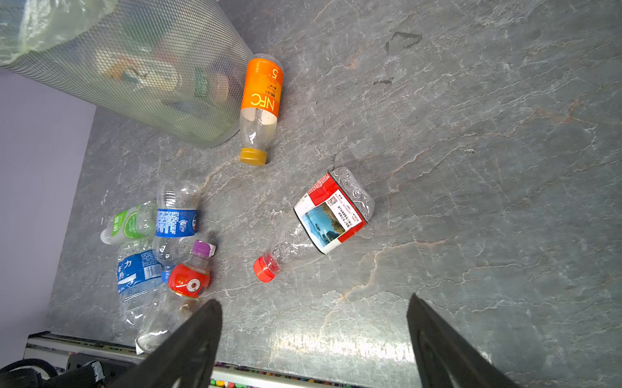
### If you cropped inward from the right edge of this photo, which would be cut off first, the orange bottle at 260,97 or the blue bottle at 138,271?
the orange bottle

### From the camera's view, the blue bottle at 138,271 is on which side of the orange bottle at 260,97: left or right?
left

